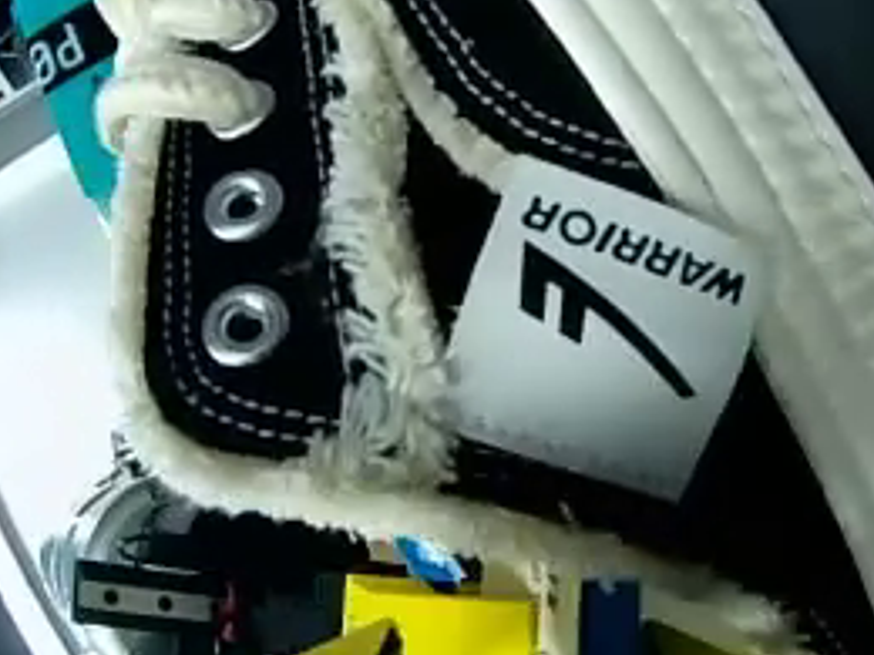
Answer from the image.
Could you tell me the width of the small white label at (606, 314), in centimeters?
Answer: My estimate is 3.4 centimeters.
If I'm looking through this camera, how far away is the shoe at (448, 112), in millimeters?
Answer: 94 millimeters.
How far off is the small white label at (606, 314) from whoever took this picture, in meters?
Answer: Looks like 0.083 meters.
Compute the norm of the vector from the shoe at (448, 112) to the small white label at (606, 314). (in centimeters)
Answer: Close to 3.6 centimeters.
